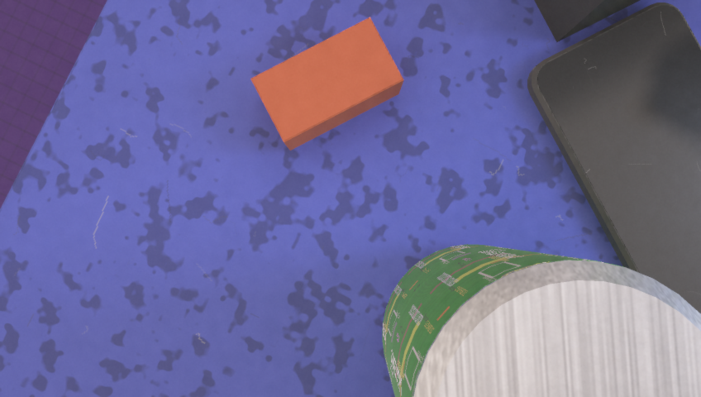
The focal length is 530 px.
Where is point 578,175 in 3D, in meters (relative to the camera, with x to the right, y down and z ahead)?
(0.094, -0.009, 0.219)

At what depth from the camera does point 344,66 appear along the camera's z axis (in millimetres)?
203

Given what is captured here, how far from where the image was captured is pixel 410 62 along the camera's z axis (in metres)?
0.226

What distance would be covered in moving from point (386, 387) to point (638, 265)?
11.4 centimetres

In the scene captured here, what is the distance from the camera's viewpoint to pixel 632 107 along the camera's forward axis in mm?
217

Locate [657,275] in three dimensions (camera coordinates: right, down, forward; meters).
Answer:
(0.124, 0.031, 0.213)

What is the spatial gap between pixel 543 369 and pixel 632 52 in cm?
16.3

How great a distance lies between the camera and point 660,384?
111 millimetres

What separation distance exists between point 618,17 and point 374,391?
7.51 inches

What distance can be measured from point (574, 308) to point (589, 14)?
13.4 centimetres

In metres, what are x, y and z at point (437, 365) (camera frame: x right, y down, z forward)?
(0.019, 0.036, 0.113)

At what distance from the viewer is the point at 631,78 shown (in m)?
0.218

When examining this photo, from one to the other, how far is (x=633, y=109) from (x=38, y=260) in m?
0.256

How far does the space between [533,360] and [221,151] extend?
0.513ft

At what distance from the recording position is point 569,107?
0.712 feet

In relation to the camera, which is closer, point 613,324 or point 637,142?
point 613,324

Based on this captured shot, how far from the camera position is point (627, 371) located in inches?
4.38

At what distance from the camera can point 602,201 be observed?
8.47 inches

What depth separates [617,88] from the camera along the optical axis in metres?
0.218

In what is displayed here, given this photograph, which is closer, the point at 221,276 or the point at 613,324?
the point at 613,324
